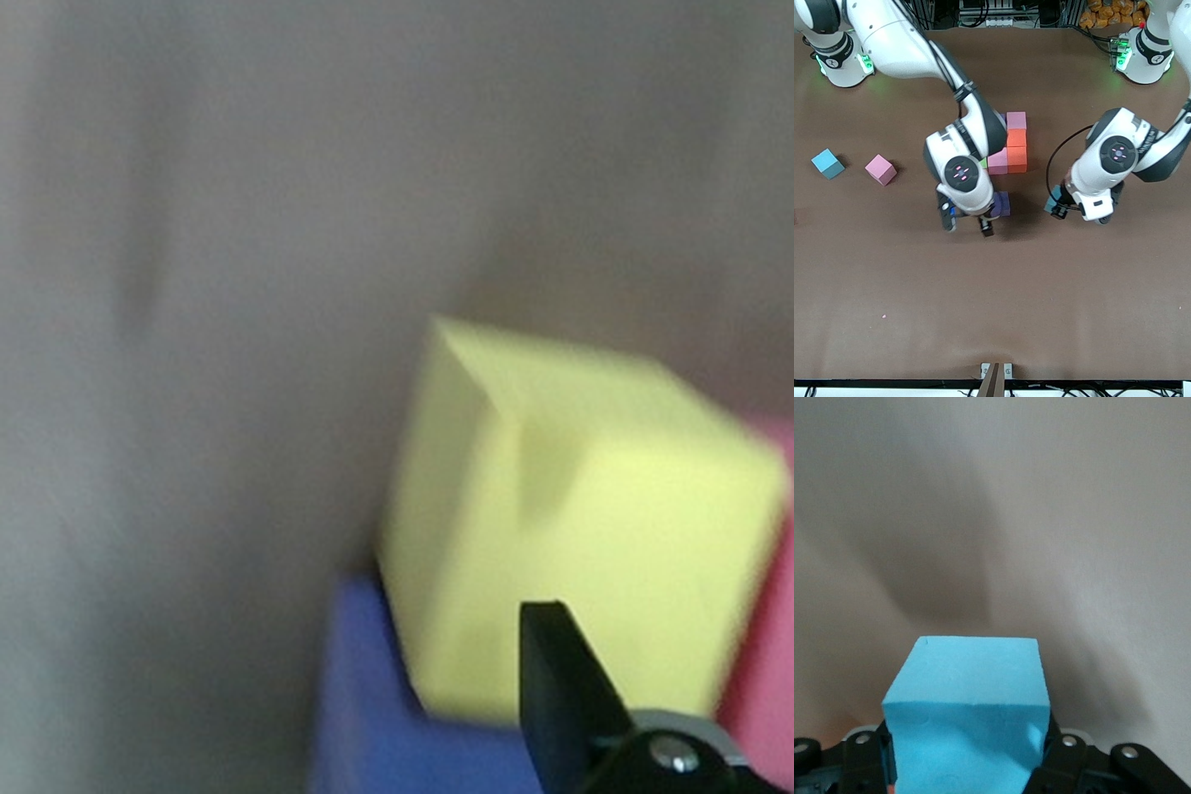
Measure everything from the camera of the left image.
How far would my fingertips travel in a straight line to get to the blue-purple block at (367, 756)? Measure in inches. 1.5 in
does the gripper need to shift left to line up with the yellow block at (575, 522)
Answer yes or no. no
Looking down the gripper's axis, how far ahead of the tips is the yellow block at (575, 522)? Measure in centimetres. 0.9 cm
